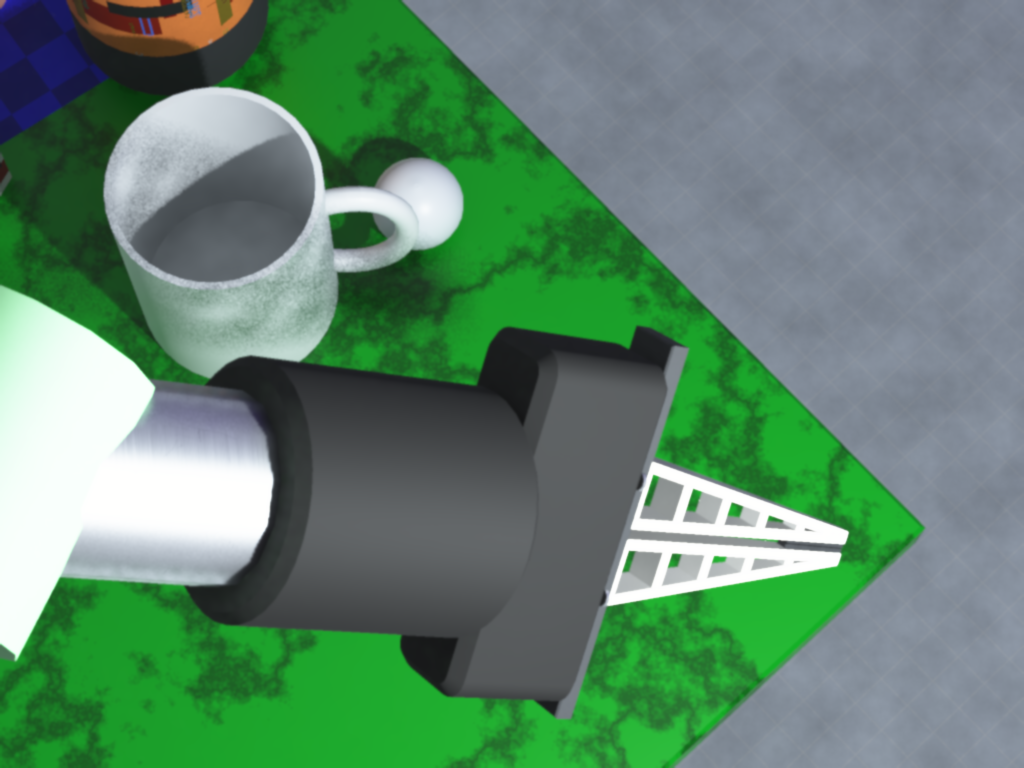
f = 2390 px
<question>Tell me how far it is between the ball near (x=425, y=199) and the mug near (x=232, y=221). Measure in inches. A rough figure will do. Tell me briefly.</question>
<answer>roughly 4 in</answer>
<question>I want to know how far pixel (x=217, y=179) is from pixel (x=358, y=91). Measure in inches. A rough figure will do. Tell me briefly.</question>
<answer>Approximately 3 in.</answer>
<question>please estimate depth for pixel (x=358, y=91)
Measure in inches. A rough figure will do. Tell me briefly.</question>
<answer>Depth: 42 in.</answer>
<question>Now determine: the mug near (x=232, y=221) or pixel (x=752, y=282), which is farther from the camera? Tell me briefly.</question>
<answer>Pixel (x=752, y=282).</answer>
